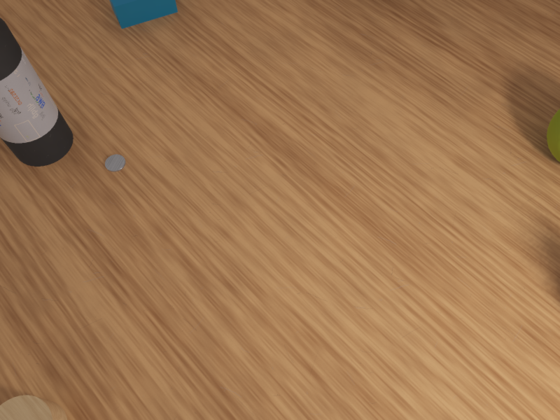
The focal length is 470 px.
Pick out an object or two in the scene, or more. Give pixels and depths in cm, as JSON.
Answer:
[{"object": "coin", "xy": [115, 163], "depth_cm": 47.8}]

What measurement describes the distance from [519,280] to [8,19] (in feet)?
2.131

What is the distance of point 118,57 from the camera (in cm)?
55.1

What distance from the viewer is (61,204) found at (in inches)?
17.99

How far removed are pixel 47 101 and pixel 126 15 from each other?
18.6cm

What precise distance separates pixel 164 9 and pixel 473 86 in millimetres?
383

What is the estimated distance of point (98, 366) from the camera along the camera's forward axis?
15.16 inches

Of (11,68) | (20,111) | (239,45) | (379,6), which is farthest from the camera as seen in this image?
(379,6)

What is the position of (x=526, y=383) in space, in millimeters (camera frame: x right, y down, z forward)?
(203, 142, 383)

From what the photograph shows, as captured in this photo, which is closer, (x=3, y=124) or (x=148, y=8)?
(x=3, y=124)

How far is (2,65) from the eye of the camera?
373mm

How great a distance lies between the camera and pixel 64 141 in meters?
0.475

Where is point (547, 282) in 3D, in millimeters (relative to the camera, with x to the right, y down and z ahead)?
(243, 66, 425)

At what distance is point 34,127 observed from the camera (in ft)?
1.420

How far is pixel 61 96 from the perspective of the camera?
1.711 ft

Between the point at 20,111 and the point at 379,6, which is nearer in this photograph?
the point at 20,111

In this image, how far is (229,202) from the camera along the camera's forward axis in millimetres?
460

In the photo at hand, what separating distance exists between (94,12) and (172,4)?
10.1 centimetres
